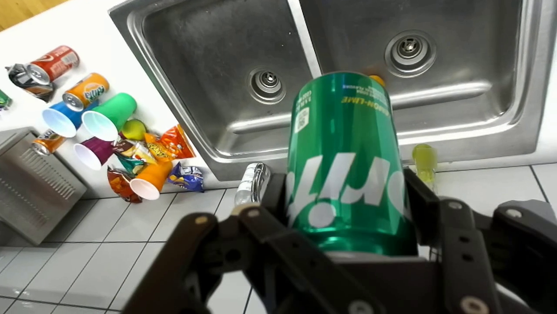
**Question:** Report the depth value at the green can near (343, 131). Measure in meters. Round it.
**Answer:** 0.14 meters.

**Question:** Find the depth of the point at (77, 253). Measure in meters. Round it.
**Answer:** Roughly 1.07 meters from the viewpoint.

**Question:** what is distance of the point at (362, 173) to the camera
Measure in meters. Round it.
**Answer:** It's 0.13 meters away.

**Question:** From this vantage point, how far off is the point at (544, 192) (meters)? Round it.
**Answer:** I'd estimate 0.68 meters.

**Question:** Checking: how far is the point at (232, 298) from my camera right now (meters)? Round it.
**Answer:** The depth is 0.75 meters.

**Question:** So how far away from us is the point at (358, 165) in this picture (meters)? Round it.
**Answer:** Around 0.13 meters.

